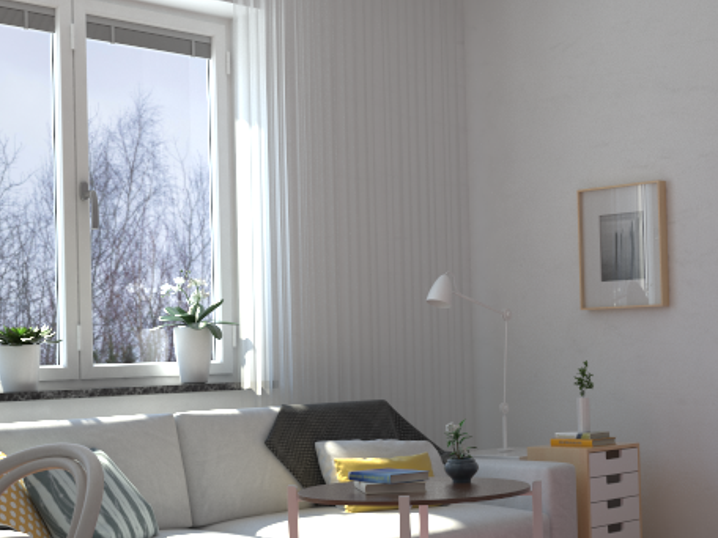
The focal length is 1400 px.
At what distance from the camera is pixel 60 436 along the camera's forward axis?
4.62 metres

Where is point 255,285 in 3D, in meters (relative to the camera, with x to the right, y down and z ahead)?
(-0.40, 0.07, 5.55)

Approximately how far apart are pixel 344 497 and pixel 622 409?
2640mm

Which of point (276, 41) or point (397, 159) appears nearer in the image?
point (276, 41)

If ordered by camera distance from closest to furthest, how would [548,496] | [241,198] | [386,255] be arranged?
[548,496], [241,198], [386,255]

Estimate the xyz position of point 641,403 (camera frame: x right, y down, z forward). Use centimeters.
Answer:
(119, 57, 581)

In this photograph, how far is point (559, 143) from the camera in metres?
6.17

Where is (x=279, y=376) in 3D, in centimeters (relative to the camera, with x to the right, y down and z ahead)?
(-31, 43, 561)

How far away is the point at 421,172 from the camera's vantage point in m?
6.26

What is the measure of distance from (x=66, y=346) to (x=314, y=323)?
1.01 m

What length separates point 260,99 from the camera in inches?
221

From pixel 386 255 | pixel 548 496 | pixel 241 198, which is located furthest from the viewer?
pixel 386 255

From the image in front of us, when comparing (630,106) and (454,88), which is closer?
(630,106)

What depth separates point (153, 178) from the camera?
5669 mm

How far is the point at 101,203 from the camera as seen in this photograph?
5497 millimetres

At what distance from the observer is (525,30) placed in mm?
6337

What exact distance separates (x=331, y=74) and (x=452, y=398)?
1.55 meters

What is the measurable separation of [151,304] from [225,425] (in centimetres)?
77

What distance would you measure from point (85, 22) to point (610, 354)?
2.53 m

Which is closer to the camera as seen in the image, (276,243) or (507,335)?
(276,243)

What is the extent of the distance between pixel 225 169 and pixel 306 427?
1210mm

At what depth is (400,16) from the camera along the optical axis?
6.22 m

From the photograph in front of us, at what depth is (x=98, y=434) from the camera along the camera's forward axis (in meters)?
4.72
